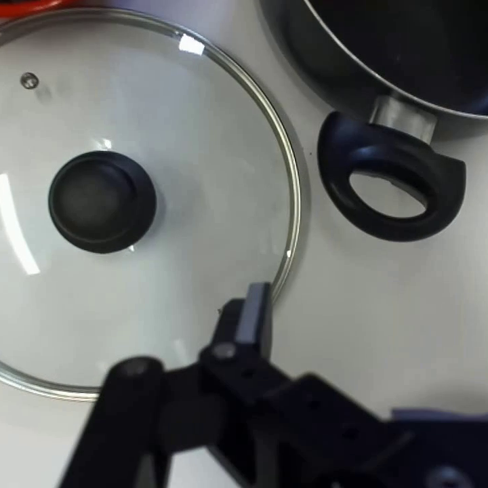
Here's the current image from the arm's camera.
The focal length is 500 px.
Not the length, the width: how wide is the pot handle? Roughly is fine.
It measures about 8 cm.

